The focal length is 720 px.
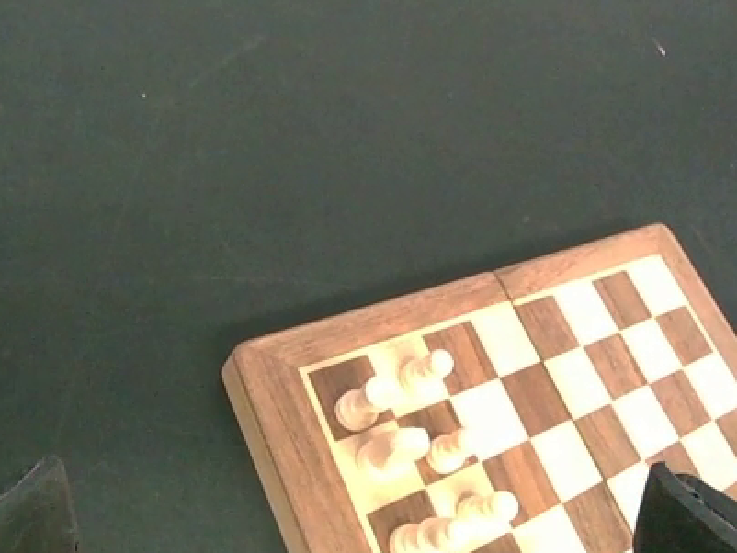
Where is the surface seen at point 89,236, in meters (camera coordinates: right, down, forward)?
(-0.125, -0.018, 0.319)

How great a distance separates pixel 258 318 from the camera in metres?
0.333

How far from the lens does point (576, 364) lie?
36.1cm

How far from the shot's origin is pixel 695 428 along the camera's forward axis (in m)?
0.373

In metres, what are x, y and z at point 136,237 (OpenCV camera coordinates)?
(-0.106, -0.018, 0.327)

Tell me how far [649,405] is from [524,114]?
0.208 m

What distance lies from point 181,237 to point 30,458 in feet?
0.383

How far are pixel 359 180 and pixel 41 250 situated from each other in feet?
0.550

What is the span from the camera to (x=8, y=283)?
29.5 cm

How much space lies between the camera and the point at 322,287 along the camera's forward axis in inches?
13.97

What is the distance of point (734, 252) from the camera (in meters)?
0.498

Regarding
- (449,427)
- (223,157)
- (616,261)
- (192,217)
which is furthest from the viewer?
(616,261)

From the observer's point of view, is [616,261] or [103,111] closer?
[103,111]

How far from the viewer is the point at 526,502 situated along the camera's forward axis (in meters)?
0.315

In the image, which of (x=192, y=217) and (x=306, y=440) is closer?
(x=306, y=440)

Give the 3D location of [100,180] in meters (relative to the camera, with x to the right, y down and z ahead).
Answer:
(-0.126, -0.045, 0.333)

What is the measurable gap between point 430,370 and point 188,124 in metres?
0.180

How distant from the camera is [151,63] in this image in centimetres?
37.6

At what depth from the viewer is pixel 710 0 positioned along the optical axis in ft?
2.168

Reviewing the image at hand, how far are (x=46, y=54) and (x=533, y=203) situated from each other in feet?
0.933

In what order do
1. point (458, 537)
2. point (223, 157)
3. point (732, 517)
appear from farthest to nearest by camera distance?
1. point (223, 157)
2. point (458, 537)
3. point (732, 517)

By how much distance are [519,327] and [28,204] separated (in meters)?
0.236

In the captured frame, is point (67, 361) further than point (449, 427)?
No
